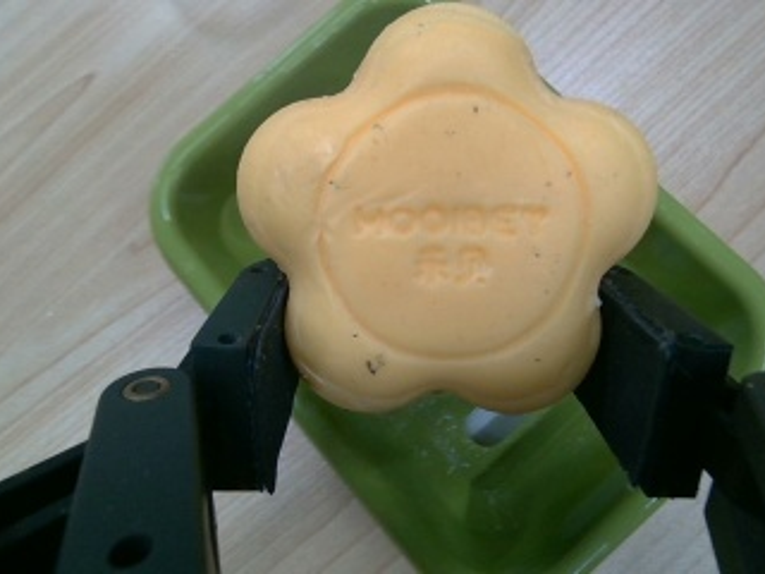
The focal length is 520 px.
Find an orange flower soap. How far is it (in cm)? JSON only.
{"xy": [448, 190], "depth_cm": 6.2}
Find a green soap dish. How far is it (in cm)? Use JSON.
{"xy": [527, 505], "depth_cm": 12.0}
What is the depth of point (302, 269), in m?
0.067
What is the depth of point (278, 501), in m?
0.141
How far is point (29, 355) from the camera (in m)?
0.155
